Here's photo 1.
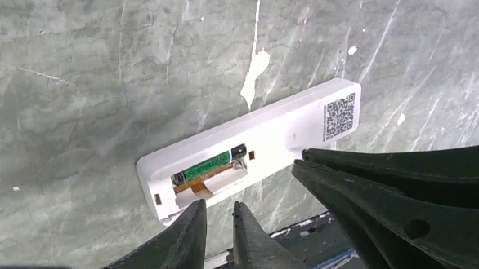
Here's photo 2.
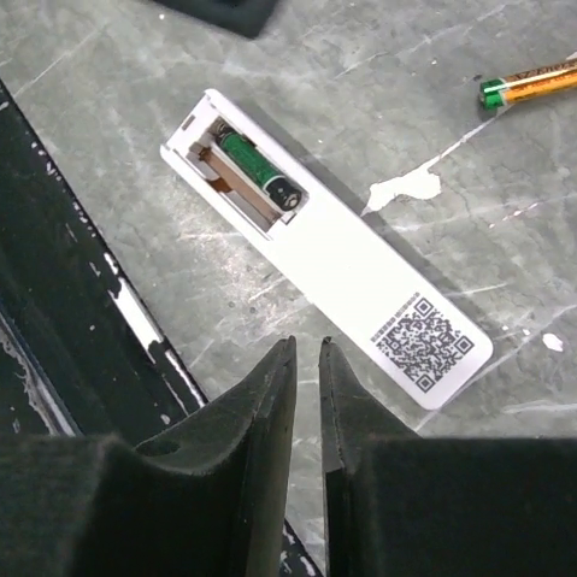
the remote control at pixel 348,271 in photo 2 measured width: 3.5 centimetres.
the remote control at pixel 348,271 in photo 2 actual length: 14.9 centimetres.
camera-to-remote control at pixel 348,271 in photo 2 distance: 19.5 centimetres.
